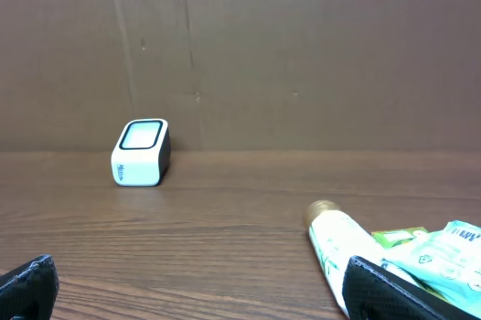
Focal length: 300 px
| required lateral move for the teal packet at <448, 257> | right |
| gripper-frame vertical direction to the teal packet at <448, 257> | down |
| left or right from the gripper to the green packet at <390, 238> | right |
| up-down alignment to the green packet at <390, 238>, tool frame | down by 12.2 cm |
